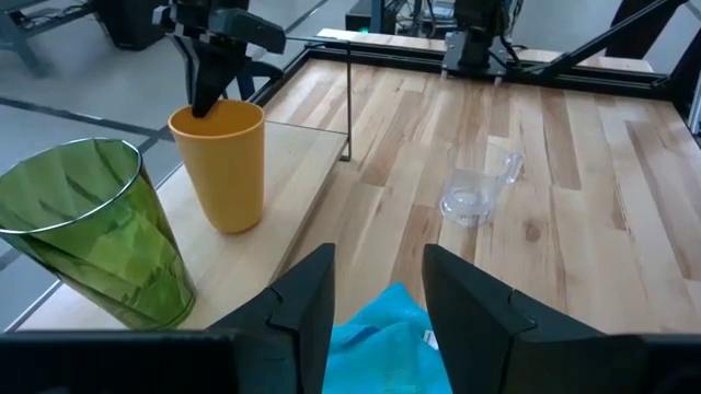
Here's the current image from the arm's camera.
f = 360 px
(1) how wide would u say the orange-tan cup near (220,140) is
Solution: 7.1 cm.
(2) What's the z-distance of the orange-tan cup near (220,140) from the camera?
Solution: 30.4 cm.
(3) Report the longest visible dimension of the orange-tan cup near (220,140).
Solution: 13.0 cm.
